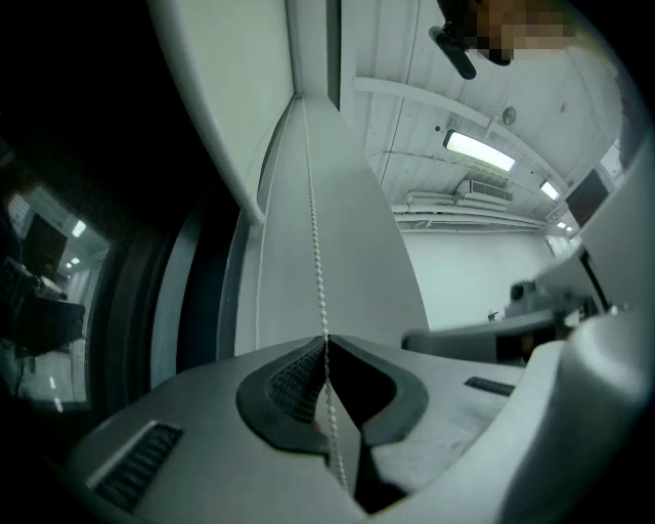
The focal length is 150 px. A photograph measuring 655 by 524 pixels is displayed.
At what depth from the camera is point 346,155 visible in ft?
1.064

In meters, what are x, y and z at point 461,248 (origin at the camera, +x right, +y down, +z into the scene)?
(2.138, -0.218, 2.025)

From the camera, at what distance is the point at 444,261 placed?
1.978 m

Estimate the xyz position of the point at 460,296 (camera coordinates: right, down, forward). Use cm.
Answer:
(192.8, 50.5, 182.2)

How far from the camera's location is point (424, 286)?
1.899 m

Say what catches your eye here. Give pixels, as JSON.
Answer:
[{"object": "chain", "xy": [316, 234]}]

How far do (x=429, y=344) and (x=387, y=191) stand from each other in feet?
7.270

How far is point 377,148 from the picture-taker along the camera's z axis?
4.483ft

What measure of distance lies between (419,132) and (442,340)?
6.394 feet

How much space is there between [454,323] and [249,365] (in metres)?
2.604

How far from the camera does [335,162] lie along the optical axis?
0.309 meters

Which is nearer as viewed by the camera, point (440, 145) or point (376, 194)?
point (376, 194)

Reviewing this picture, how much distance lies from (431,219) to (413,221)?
0.823 feet

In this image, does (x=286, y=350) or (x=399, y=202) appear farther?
(x=399, y=202)

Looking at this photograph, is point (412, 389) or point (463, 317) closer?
point (412, 389)

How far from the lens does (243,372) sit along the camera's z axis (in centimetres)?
5.6

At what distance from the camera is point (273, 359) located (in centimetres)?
6.9

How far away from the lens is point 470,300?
1.791m
